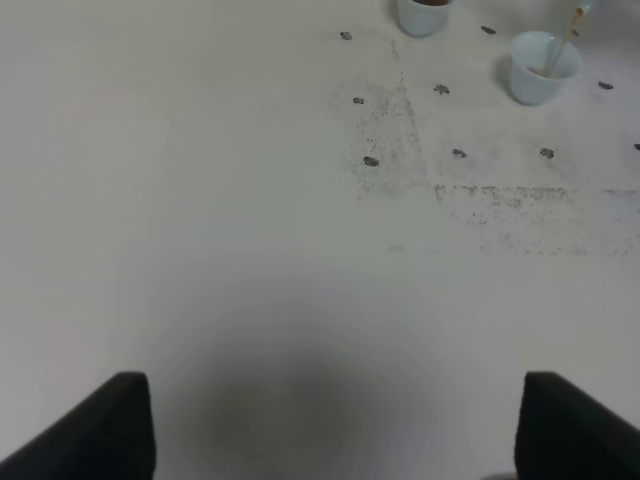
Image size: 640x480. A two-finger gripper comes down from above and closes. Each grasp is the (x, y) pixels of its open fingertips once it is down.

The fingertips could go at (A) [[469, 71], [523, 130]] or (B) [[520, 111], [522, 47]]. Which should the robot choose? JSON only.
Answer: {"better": "B", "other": "misses"}

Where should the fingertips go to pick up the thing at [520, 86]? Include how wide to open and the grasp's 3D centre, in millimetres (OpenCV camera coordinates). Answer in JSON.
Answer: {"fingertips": [[489, 61], [578, 101]], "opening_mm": 80, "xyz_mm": [173, -136, 510]}

